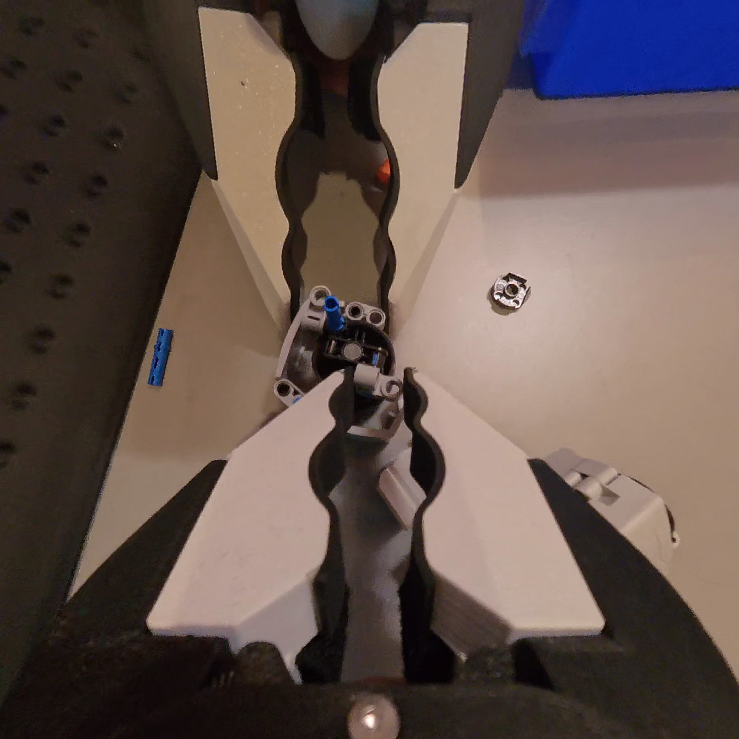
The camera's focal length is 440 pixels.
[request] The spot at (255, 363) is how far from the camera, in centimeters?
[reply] 19.0 centimeters
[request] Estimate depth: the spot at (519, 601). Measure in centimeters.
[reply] 6.3 centimeters
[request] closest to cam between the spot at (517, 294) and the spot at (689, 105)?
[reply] The spot at (517, 294)
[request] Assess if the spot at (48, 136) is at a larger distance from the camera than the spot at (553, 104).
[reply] No
